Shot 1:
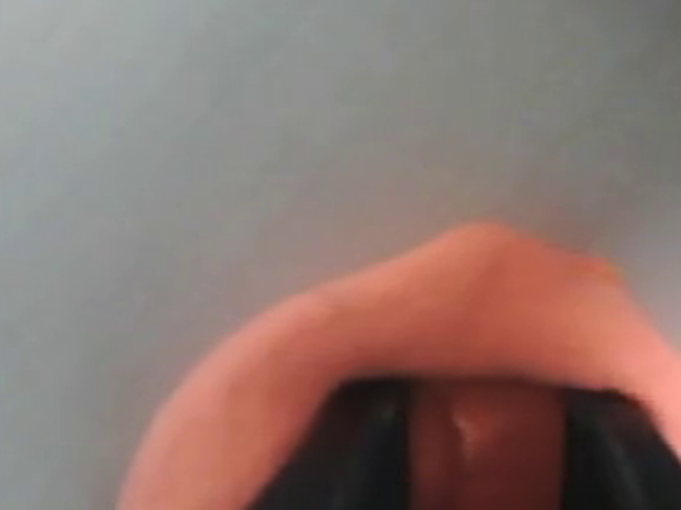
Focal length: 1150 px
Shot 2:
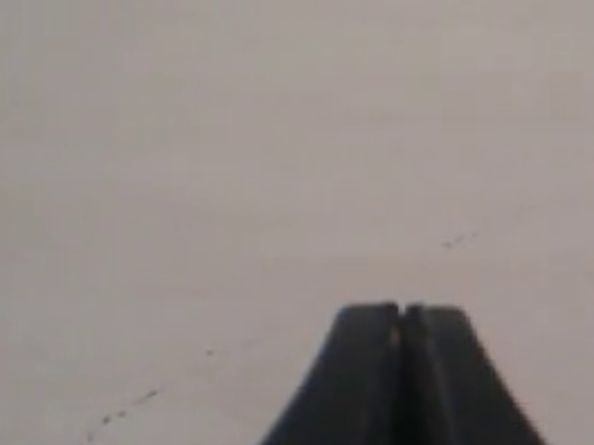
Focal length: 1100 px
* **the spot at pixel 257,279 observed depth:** 378 millimeters.
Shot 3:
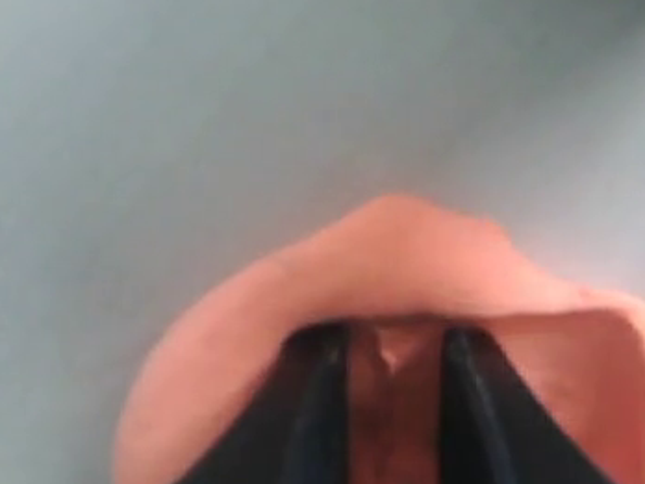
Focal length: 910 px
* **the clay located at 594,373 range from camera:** 115 millimeters.
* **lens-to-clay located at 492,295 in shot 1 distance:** 108 millimeters.
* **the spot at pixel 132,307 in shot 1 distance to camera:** 113 millimeters.
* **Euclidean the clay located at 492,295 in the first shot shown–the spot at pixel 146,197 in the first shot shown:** 34 millimeters.
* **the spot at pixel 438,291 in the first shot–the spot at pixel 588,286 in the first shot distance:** 14 millimeters.
